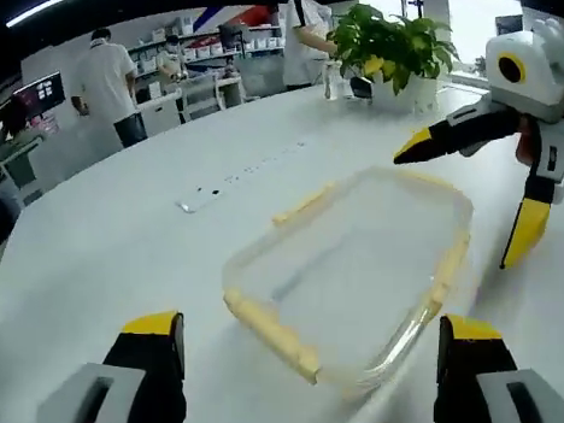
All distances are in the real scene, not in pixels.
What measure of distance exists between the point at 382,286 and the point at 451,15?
6.086 metres

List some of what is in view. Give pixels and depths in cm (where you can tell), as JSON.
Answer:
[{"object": "clear plastic container", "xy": [354, 257]}, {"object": "white table", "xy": [112, 252], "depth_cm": 28.6}, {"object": "potted plant", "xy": [398, 47], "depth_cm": 49.9}]

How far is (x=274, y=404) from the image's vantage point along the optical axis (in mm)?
132

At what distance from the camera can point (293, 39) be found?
4.021 ft

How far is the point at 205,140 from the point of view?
62.1 centimetres

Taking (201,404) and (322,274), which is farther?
(322,274)

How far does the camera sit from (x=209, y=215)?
12.92 inches

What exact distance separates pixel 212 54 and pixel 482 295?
545.5 cm

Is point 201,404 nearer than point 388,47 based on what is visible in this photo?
Yes

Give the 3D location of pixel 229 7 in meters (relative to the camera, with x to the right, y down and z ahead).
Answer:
(-1.323, -4.382, 4.195)

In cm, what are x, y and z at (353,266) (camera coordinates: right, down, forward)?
(6.4, 5.1, 22.1)

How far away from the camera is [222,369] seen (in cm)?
15.7

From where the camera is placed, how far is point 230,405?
13.3cm

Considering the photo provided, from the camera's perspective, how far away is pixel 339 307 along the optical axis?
18.8cm

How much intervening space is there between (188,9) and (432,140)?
19.910 ft

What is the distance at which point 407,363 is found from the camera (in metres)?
0.136

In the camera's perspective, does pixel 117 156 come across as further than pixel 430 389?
Yes

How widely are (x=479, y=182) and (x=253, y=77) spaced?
2.661 meters
